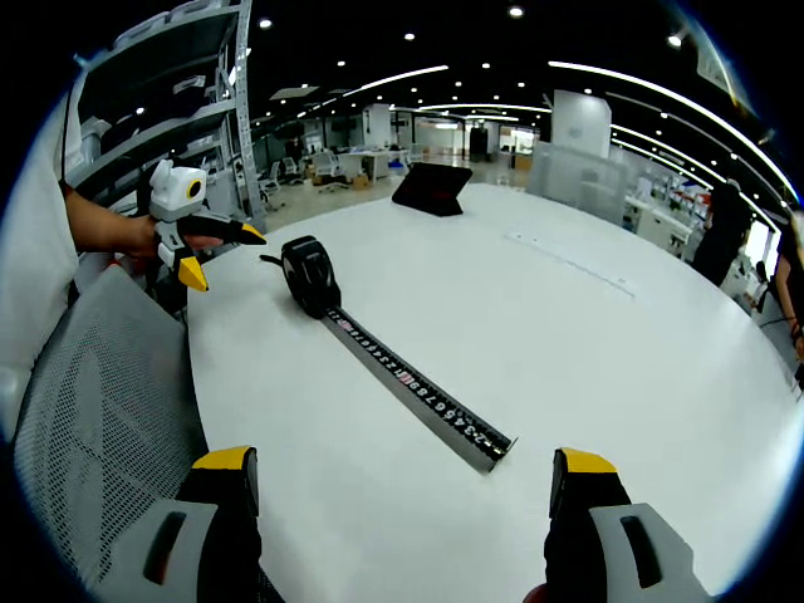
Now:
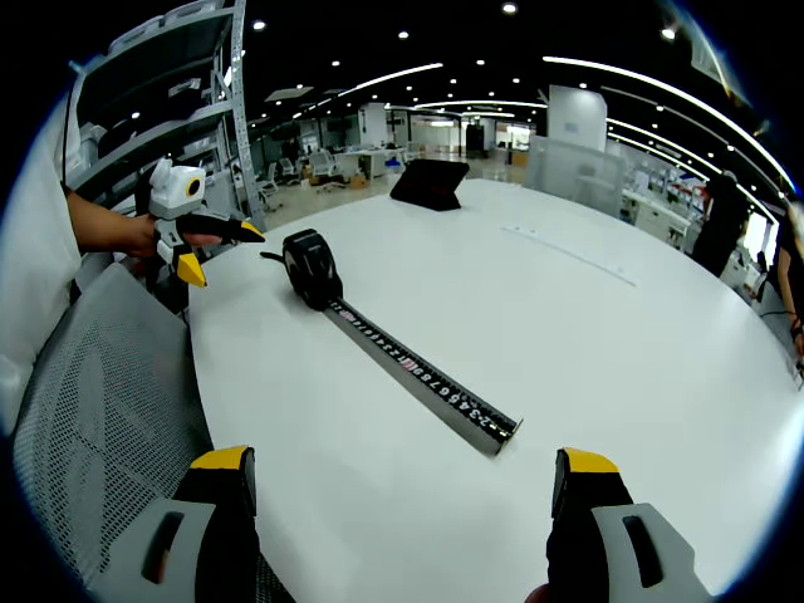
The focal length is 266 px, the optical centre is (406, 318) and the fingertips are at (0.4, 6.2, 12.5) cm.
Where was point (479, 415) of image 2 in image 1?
[474, 431]
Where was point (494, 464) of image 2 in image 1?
[487, 480]
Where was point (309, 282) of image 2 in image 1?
[307, 289]
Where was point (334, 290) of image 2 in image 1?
[332, 299]
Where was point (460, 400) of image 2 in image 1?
[455, 416]
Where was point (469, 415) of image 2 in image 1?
[464, 431]
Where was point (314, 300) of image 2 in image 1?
[312, 308]
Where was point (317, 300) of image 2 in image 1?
[315, 308]
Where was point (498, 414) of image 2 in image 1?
[492, 431]
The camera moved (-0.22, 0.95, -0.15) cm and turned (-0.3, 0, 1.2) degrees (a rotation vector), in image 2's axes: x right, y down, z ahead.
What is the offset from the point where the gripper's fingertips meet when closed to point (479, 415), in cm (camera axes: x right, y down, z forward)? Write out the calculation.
Match in image 1: (474, 431)
Lens distortion: too large to triangulate
Depth by eye: about 17.4 cm
Right of the camera: about 5.1 cm
Down from the camera: about 6.8 cm
Offset = (right, down, depth) - fingertips = (5.1, 6.8, 17.4) - (0.4, 6.2, 12.5) = (4.7, 0.6, 4.9) cm
Between the fingers? no
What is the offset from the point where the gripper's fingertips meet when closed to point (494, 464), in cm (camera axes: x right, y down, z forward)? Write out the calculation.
Match in image 1: (487, 480)
Lens distortion: too large to triangulate
Depth by eye: about 15.6 cm
Right of the camera: about 6.0 cm
Down from the camera: about 10.0 cm
Offset = (right, down, depth) - fingertips = (6.0, 10.0, 15.6) - (0.4, 6.2, 12.5) = (5.6, 3.8, 3.1) cm
Between the fingers? no
